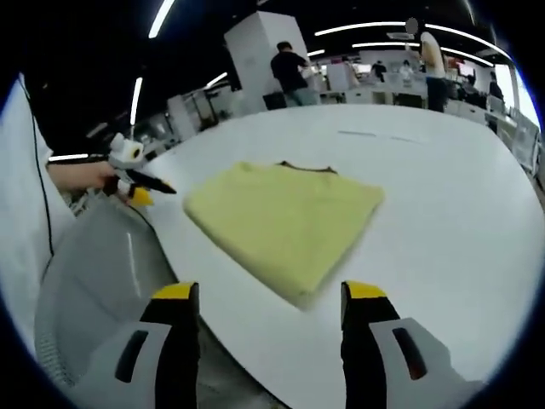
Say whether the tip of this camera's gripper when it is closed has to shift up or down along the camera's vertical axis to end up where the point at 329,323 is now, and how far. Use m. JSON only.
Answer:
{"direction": "down", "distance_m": 0.049}

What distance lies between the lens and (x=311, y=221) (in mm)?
229

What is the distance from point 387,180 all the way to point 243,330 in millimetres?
304

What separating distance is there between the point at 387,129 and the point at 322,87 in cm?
240.3

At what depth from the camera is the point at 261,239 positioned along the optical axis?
22.8 cm

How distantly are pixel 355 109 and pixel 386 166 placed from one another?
2.232ft

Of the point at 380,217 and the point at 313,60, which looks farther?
the point at 313,60

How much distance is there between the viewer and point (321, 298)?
15.3 centimetres

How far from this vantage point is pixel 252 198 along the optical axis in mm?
319

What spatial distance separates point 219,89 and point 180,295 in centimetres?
565.4

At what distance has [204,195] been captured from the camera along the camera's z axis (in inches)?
14.88

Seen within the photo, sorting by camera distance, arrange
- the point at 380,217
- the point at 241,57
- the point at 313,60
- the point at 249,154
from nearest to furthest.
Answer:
the point at 380,217 < the point at 249,154 < the point at 241,57 < the point at 313,60

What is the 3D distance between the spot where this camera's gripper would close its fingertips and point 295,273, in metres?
0.045

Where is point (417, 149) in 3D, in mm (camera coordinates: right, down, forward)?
(357, -135, 312)

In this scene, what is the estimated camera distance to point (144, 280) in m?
0.238

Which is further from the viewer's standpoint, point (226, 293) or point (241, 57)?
point (241, 57)

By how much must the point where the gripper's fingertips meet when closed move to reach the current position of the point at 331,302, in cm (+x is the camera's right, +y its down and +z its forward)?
(4.7, 3.6, 1.8)

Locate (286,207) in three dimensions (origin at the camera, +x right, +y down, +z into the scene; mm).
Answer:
(25, 3, 270)

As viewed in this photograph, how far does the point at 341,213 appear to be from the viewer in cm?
22.3

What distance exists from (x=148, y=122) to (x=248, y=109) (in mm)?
3221

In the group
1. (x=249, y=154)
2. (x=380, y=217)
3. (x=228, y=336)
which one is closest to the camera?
(x=228, y=336)

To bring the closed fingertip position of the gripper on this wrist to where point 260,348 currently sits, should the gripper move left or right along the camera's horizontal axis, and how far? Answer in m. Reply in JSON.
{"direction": "left", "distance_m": 0.020}

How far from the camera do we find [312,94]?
226.1cm

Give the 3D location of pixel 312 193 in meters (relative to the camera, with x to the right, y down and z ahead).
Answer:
(0.067, -0.018, 0.276)

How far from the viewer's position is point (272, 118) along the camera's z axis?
41.19 inches

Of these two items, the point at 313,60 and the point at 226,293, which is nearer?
the point at 226,293

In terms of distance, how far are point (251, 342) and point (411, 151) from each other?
468 mm
